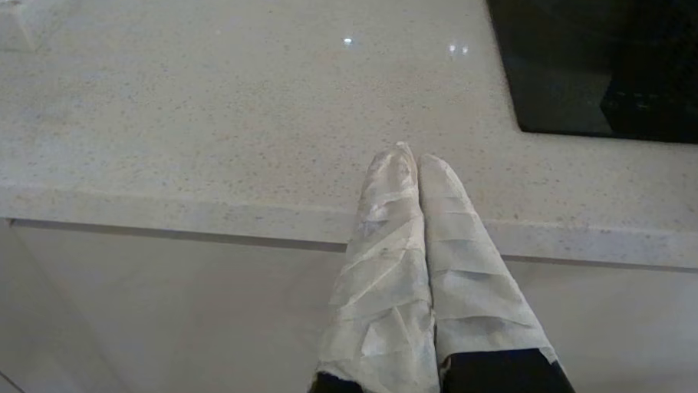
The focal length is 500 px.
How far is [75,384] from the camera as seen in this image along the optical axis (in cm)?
67.4

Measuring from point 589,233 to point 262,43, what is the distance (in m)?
0.351

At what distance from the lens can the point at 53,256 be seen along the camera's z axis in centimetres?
45.2

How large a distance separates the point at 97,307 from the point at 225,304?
141 millimetres

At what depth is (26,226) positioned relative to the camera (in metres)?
0.423

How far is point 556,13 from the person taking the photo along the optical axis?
0.554 m

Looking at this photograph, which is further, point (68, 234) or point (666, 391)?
point (666, 391)

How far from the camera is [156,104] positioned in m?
0.438

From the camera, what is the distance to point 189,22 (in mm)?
531

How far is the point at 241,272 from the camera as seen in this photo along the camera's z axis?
434 mm

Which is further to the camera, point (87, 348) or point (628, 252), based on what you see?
point (87, 348)

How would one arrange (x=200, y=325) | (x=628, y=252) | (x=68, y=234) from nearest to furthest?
1. (x=628, y=252)
2. (x=68, y=234)
3. (x=200, y=325)

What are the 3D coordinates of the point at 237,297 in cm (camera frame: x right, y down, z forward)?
(-10.3, 9.3, 46.6)

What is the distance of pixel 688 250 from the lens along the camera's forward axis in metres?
0.348

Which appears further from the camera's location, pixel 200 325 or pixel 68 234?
pixel 200 325

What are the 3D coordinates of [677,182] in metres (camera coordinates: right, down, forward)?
(0.254, -0.011, 0.374)

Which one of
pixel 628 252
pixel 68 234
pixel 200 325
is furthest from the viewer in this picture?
pixel 200 325

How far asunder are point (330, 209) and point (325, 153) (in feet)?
0.187

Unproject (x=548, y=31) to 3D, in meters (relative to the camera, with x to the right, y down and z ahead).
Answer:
(0.216, -0.178, 0.527)

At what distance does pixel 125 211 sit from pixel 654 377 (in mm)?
532

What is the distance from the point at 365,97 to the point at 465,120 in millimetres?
90

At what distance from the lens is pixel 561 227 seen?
347 millimetres

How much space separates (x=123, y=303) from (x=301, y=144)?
0.255m
